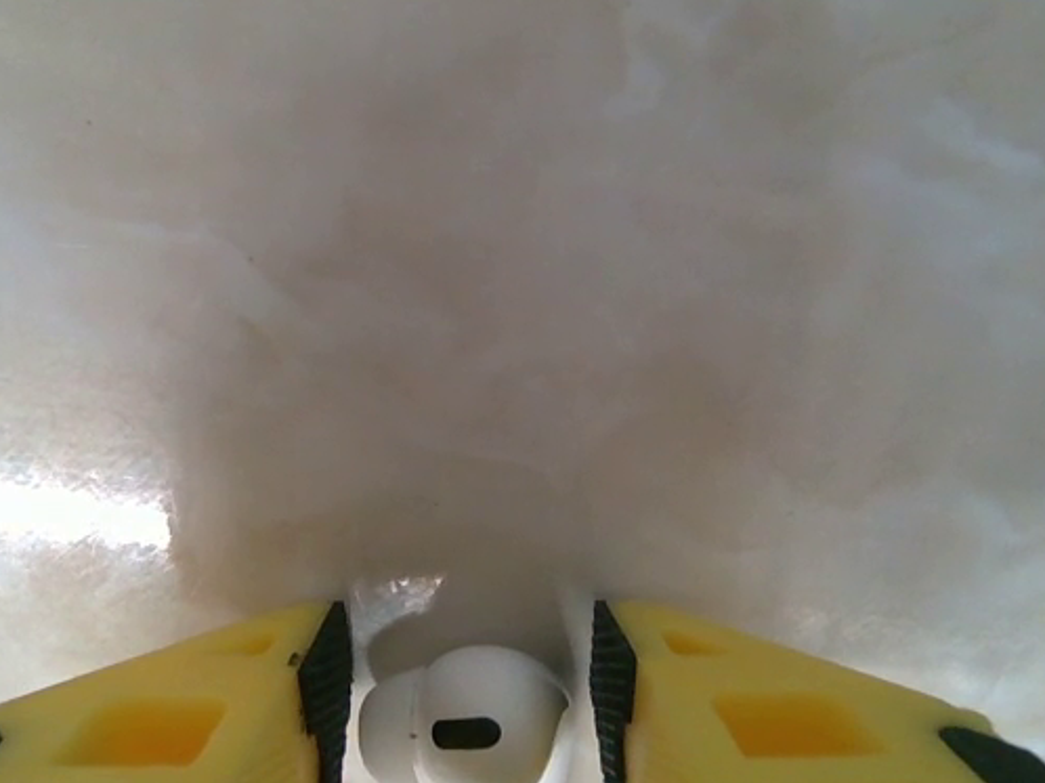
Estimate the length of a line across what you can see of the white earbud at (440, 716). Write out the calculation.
Real span ≈ 2.1 cm
Edge pixels: (363, 707), (554, 731)
Apparent span = √((554 - 363)² + (731 - 707)²) = 193 px
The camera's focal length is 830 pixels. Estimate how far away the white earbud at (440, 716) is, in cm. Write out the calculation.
Depth = focal length · real span / apparent span = 830 · 2.1 / 193 = 9.0 cm
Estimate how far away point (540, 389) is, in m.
0.08
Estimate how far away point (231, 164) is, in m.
0.08
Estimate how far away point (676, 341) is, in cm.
8.2
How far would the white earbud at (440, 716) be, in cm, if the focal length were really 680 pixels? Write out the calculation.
Depth = focal length · real span / apparent span = 680 · 2.1 / 193 = 7.4 cm
